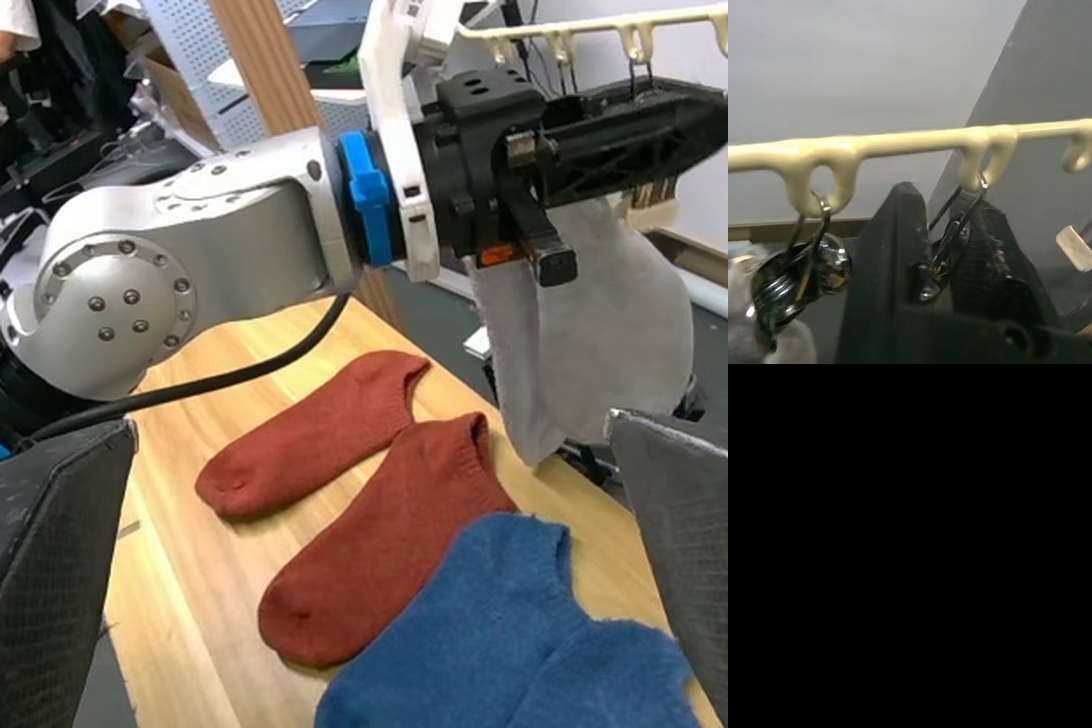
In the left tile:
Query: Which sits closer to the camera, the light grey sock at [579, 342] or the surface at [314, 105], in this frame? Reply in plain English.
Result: It's the light grey sock at [579, 342].
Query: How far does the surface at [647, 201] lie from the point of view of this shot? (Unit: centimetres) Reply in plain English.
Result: Roughly 27.9 cm from the viewpoint.
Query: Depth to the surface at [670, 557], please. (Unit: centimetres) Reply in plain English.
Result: Approximately 9.1 cm.
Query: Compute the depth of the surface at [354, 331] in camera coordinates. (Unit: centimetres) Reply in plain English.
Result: It's 58.6 cm away.
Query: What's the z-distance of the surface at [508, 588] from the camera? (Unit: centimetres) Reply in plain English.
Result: It's roughly 36.3 cm from the lens.
